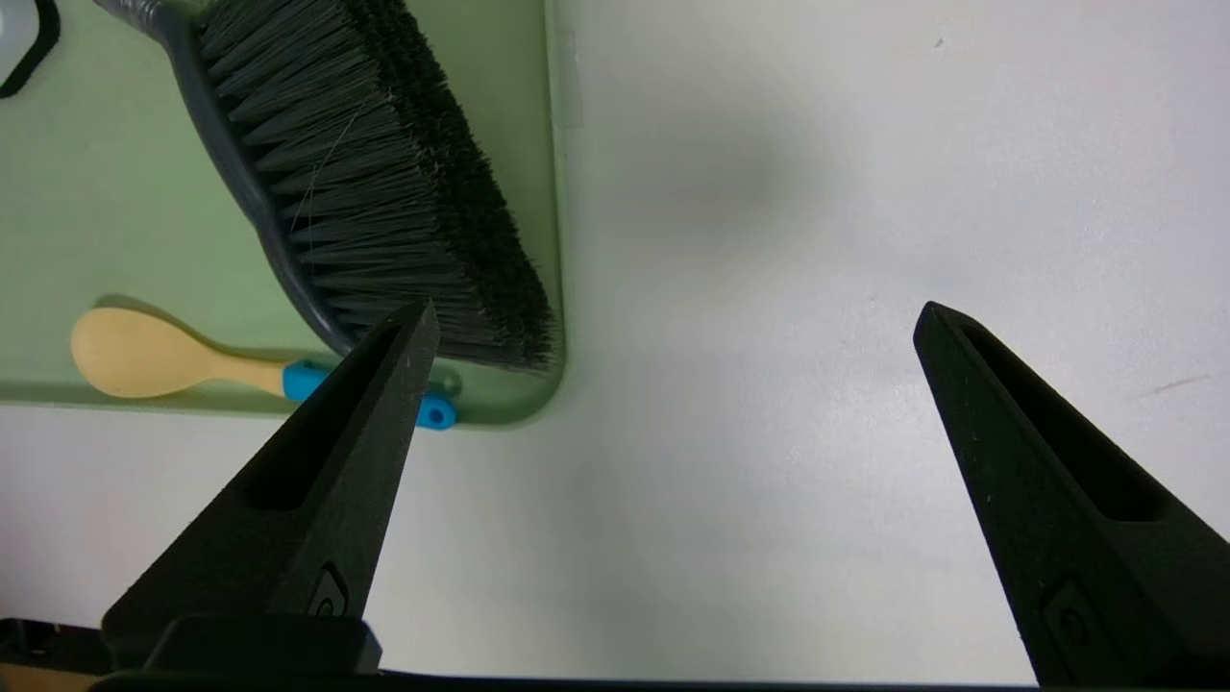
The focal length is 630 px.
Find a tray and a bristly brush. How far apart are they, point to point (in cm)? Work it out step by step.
Tray: at (126, 232), depth: about 26.4 cm
Bristly brush: at (352, 164), depth: about 18.7 cm
Offset across the image: about 13.0 cm
Depth offset = 26.4 - 18.7 = 7.7 cm
Total distance = sqrt(offset across the image^2 + depth offset^2) = sqrt(13.0^2 + 7.7^2) = 15.1 cm
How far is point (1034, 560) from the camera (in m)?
0.088
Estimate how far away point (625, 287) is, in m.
0.233
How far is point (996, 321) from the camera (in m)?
0.212
